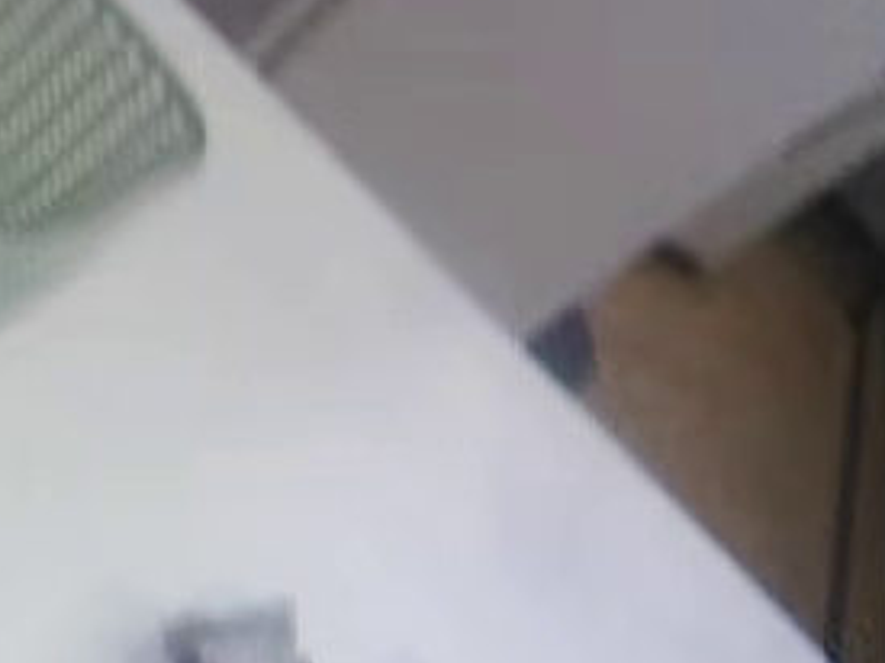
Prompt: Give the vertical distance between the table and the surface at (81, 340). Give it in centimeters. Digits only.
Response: 0.0

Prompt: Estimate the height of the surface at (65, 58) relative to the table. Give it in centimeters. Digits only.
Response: 6.7

